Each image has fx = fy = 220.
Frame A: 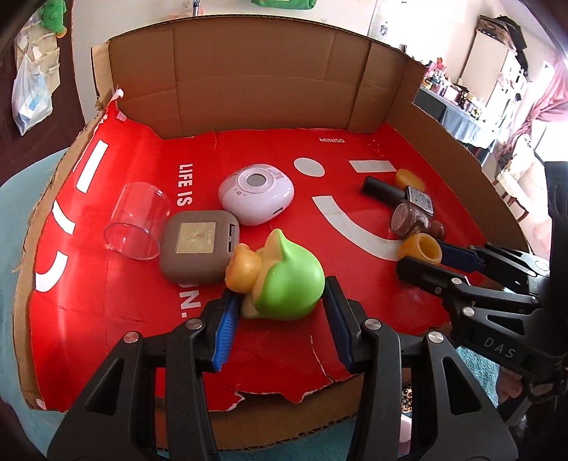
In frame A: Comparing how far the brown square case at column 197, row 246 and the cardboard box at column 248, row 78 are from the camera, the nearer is the brown square case.
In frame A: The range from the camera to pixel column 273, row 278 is 8.8 cm.
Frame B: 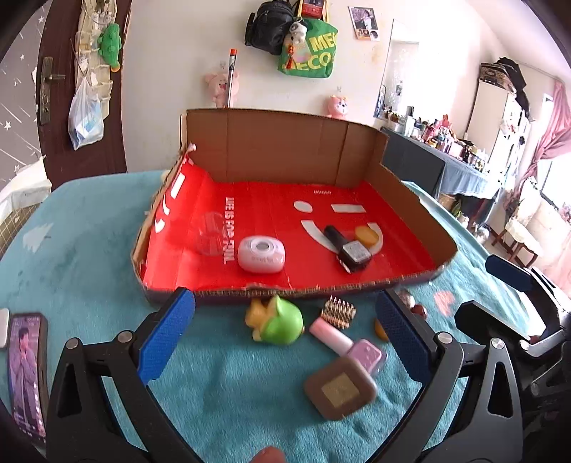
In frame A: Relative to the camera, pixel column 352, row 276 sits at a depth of 14.2 cm.
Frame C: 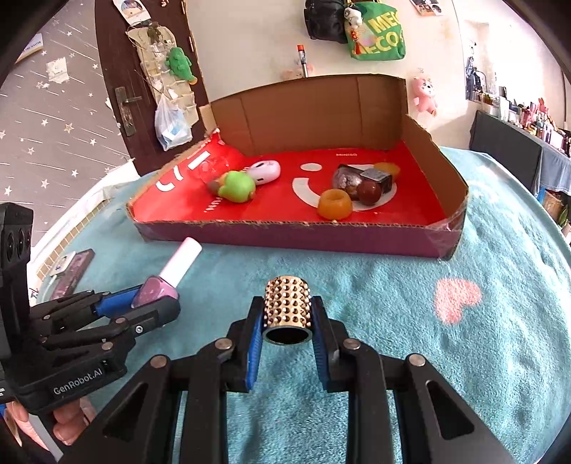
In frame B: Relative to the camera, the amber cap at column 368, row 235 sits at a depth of 29.5 cm.
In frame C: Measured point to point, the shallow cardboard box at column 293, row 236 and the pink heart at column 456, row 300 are 14.4 cm apart.
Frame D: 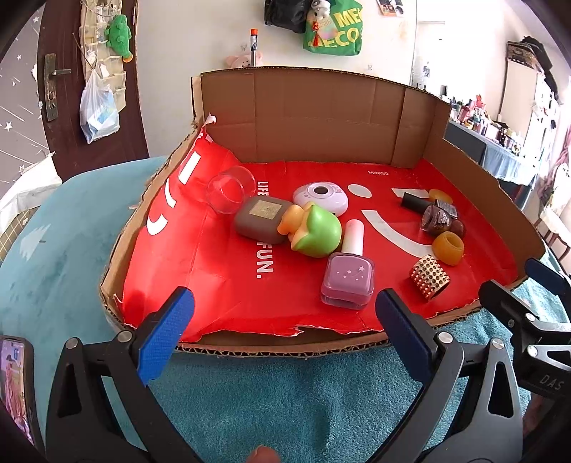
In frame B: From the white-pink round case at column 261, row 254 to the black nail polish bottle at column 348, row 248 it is 10.9 cm.
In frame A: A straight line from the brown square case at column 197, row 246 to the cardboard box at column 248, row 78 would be 18.0 cm long.
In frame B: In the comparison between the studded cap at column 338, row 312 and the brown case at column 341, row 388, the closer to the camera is the brown case.
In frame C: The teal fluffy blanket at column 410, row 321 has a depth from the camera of 12.7 cm.
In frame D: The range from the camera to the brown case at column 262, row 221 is 18.2 cm.
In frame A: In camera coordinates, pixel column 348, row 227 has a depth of 16.9 cm.
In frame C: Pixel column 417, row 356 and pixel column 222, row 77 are 163.5 cm apart.
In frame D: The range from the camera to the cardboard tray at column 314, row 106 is 25.9 cm.
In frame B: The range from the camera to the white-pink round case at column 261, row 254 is 22.7 cm.
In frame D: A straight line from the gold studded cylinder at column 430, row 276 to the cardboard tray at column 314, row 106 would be 24.2 cm long.
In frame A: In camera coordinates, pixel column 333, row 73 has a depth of 20.2 cm.
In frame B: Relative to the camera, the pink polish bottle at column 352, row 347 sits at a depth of 16.6 cm.
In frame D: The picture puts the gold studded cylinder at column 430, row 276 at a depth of 14.0 cm.
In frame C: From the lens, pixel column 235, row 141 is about 39.8 cm away.
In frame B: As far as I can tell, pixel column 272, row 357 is 16.6 cm from the camera.
